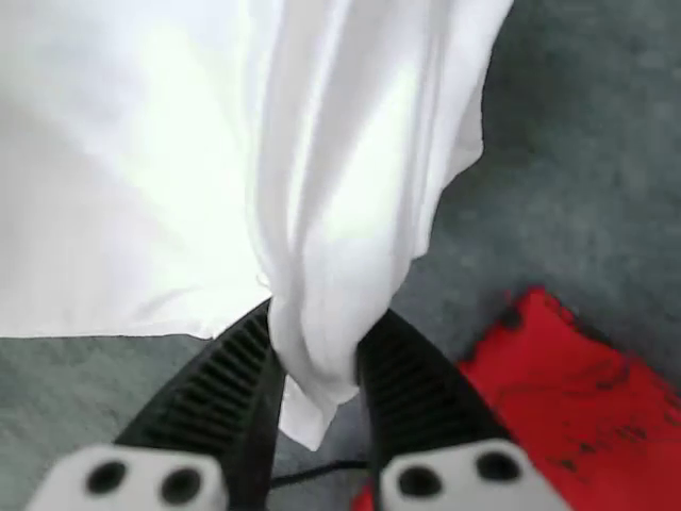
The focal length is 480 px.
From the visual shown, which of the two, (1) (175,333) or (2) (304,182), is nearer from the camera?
(2) (304,182)

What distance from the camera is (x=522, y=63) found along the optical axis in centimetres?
15.7

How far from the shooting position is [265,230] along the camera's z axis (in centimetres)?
12.8

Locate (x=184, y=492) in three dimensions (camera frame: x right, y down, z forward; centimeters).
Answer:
(-2.3, 3.8, 7.5)

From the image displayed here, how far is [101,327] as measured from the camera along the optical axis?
0.196m

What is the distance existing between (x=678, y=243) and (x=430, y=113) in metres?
0.127

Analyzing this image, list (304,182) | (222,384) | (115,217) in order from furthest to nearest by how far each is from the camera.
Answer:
(115,217) > (304,182) > (222,384)

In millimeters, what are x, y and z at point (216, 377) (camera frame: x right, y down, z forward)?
(-24, 27, 99)

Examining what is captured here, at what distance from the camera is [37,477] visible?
253mm

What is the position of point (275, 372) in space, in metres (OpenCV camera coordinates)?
(-0.014, 0.028, 0.110)

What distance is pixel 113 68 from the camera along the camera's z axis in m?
0.169

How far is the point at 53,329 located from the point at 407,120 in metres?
0.167

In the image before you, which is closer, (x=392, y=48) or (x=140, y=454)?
(x=140, y=454)

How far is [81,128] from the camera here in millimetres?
177

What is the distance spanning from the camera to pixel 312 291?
12.7 centimetres

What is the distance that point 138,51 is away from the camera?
166mm

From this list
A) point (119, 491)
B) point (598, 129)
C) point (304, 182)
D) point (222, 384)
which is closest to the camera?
point (119, 491)

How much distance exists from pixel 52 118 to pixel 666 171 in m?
0.219

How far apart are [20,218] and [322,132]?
0.137 meters

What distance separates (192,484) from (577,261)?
16.4 cm

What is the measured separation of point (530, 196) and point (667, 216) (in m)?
0.051

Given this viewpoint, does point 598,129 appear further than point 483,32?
Yes

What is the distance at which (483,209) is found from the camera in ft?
0.589
